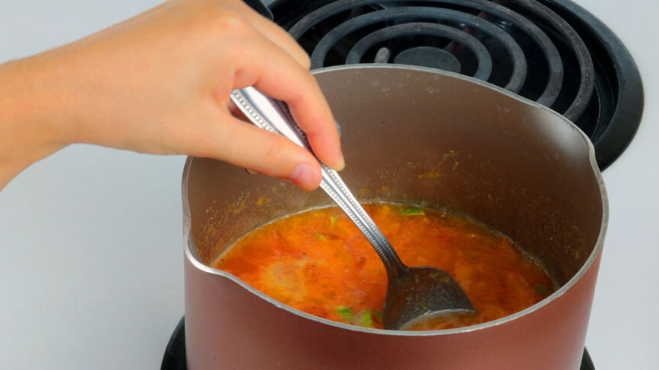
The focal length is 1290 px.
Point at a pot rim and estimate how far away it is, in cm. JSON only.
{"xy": [437, 331], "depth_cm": 42.3}
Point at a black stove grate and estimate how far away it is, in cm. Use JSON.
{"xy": [472, 37], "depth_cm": 66.9}
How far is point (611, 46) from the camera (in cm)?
67.8
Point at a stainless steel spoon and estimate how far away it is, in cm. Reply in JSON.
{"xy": [401, 278], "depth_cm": 55.3}
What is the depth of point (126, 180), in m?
0.618
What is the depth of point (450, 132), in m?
0.584
